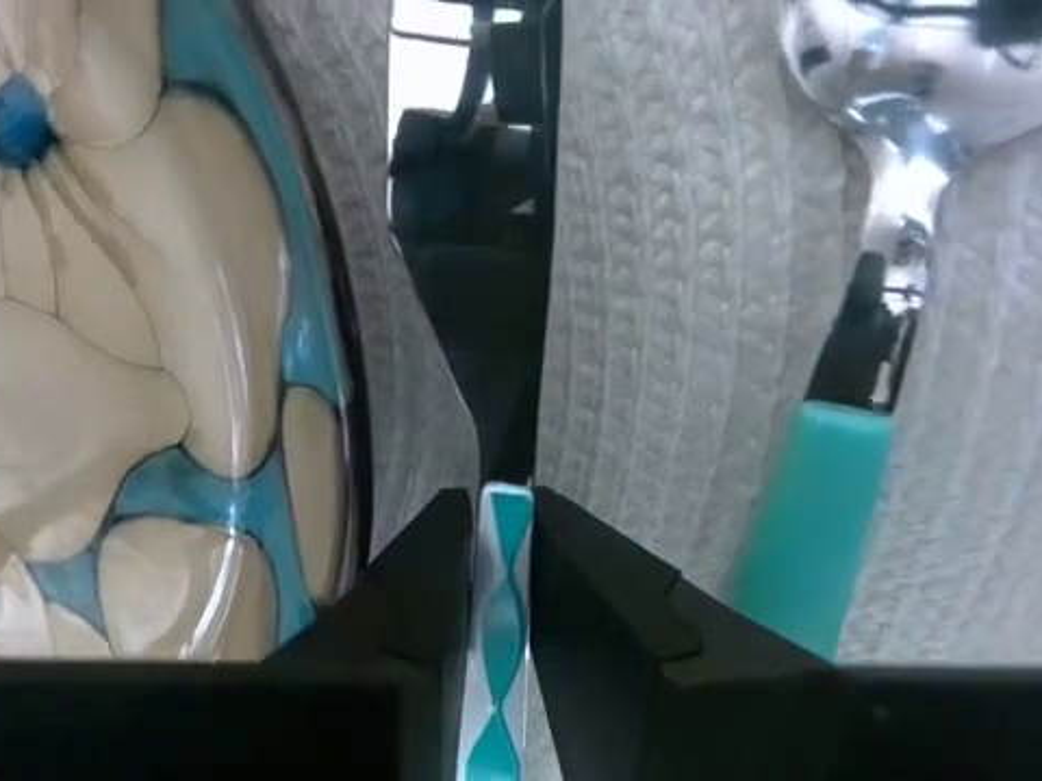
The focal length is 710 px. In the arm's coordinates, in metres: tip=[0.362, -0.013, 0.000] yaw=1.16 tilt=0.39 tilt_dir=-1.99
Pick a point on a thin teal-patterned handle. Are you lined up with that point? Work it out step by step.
Thin teal-patterned handle: at (502, 630)
Where the gripper would land: (492, 514)
Gap right in the image: about 0.008 m
Gap up in the image: about -0.002 m
Image right, in the arm's axes = (cos(yaw), sin(yaw)) = (cos(1.16), sin(1.16)) = (0.399, 0.917)
Image up, in the arm's axes = (-sin(yaw), cos(yaw)) = (-0.917, 0.399)
Move = gap right * image right + gap up * image up = 0.008 * (0.399, 0.917) + (-0.002) * (-0.917, 0.399) = (0.005, 0.007) m
New position = tip + move = (0.362, -0.013) + (0.005, 0.007) = (0.367, -0.006) m
Length of the move = sqrt(0.005^2 + 0.007^2) = 0.009 m
Lined up (within 0.02 m)? 0.009 < 0.02, so yes
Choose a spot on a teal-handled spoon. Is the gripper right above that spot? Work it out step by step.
Teal-handled spoon: at (834, 489)
Where the gripper would land: (492, 514)
Gap right in the image: about 0.044 m
Gap up in the image: about 0.014 m
Image right, in the arm's axes = (cos(yaw), sin(yaw)) = (cos(1.16), sin(1.16)) = (0.399, 0.917)
Image up, in the arm's axes = (-sin(yaw), cos(yaw)) = (-0.917, 0.399)
Move = gap right * image right + gap up * image up = 0.044 * (0.399, 0.917) + 0.014 * (-0.917, 0.399) = (0.005, 0.046) m
New position = tip + move = (0.362, -0.013) + (0.005, 0.046) = (0.367, 0.033) m
Length of the move = sqrt(0.005^2 + 0.046^2) = 0.046 m
Lined up (within 0.02 m)? 0.046 >= 0.02, so no
